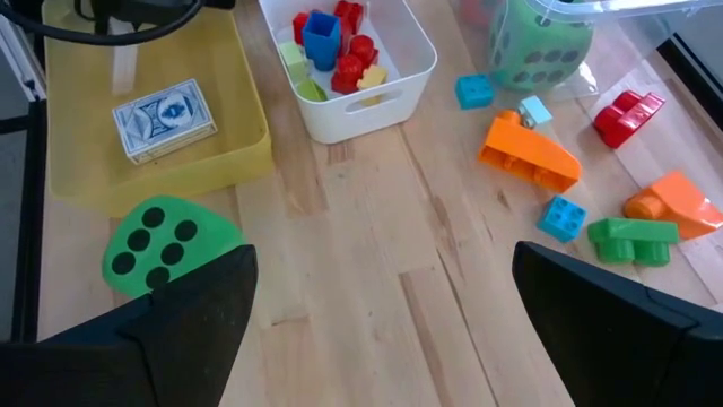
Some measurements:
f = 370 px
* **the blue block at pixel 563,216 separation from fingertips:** 29.9 centimetres
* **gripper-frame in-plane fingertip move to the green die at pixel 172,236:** 14.9 centimetres left / 6.4 centimetres down
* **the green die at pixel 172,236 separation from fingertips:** 22.1 centimetres
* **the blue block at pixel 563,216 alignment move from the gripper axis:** 18.2 centimetres right / 7.9 centimetres down
